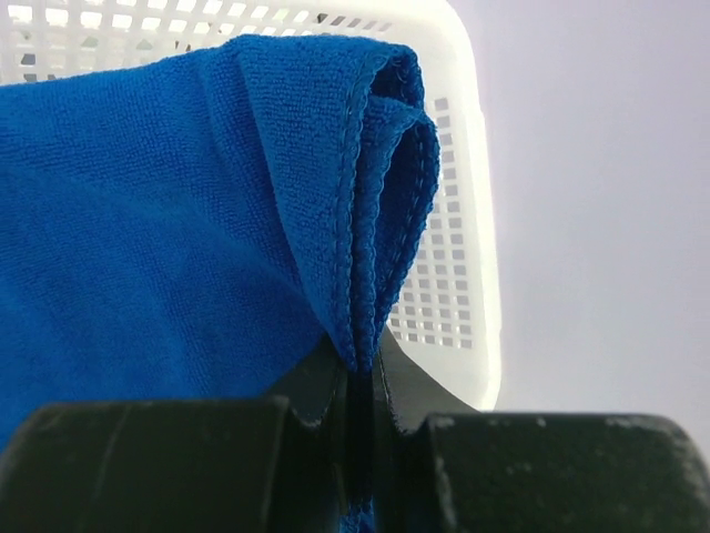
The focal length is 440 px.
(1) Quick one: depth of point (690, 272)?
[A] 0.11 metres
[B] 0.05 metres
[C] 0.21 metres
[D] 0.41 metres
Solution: [C] 0.21 metres
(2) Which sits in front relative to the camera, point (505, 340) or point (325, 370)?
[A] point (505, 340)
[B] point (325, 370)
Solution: [B] point (325, 370)
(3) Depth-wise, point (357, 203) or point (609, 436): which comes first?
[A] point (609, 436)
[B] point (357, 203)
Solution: [A] point (609, 436)
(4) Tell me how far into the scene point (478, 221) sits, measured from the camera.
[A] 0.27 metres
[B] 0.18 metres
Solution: [A] 0.27 metres
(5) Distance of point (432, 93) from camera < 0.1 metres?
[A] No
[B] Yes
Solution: [A] No
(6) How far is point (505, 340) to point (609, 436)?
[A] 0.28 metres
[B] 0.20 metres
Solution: [A] 0.28 metres
